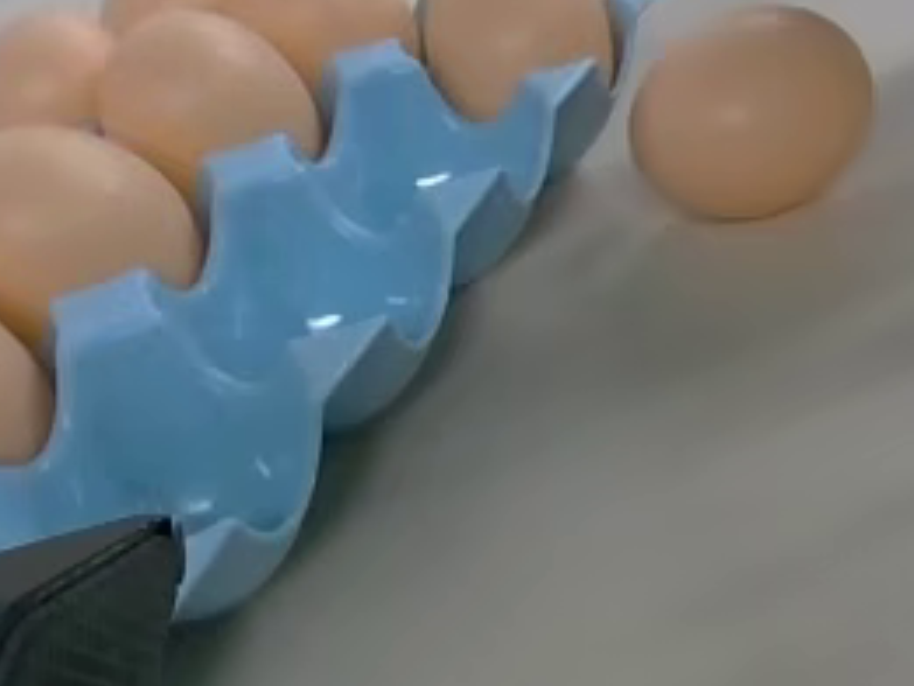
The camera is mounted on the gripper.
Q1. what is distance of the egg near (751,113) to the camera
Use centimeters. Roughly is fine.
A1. roughly 29 cm

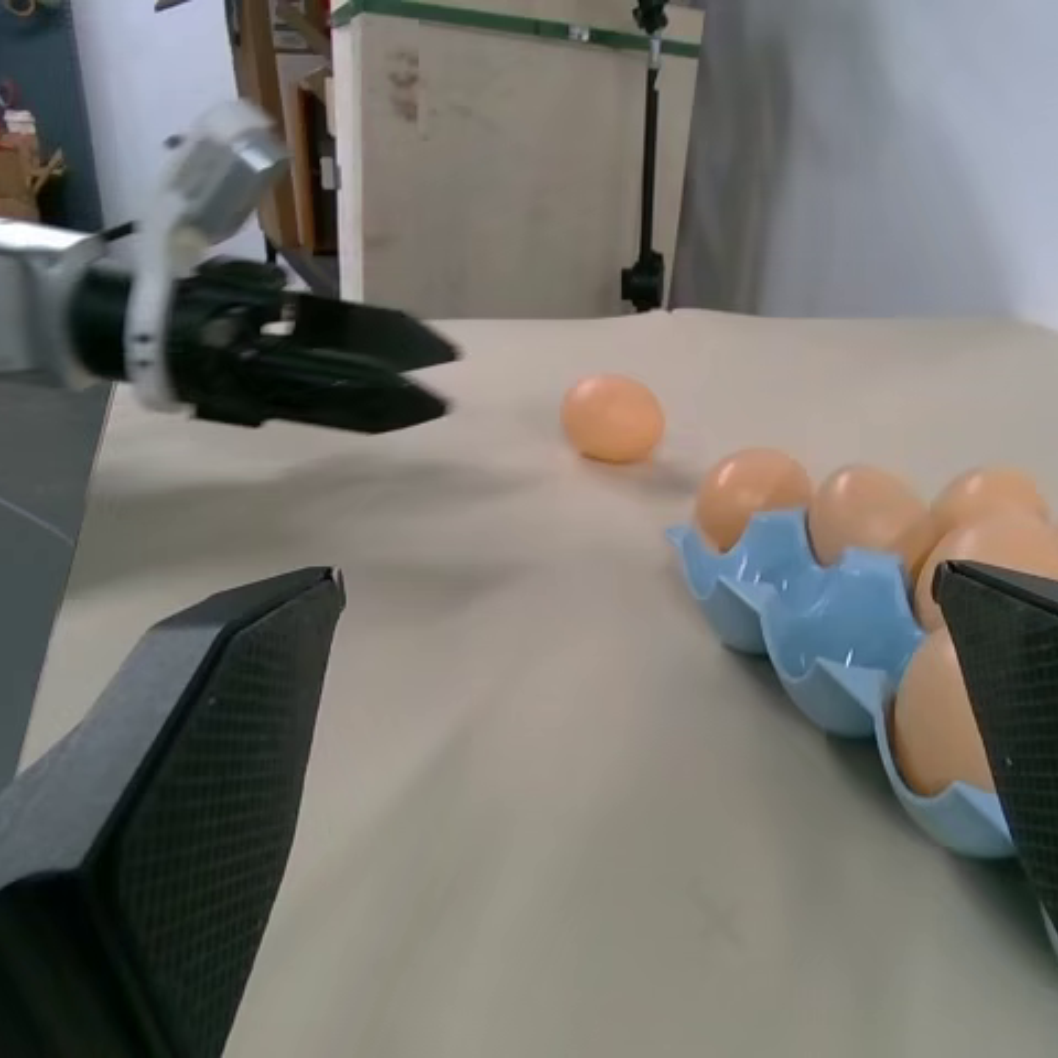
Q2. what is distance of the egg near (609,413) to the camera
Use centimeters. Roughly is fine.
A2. roughly 41 cm

